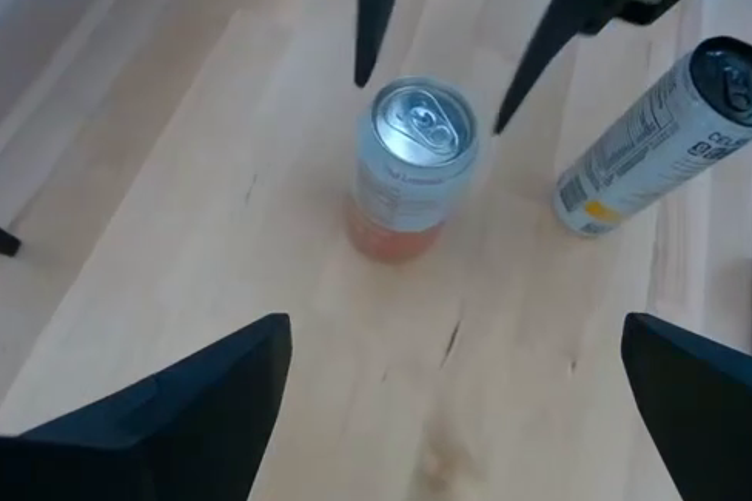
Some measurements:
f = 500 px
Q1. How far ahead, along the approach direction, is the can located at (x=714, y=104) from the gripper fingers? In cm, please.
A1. 15.8

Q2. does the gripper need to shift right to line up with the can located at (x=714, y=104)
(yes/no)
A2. Yes

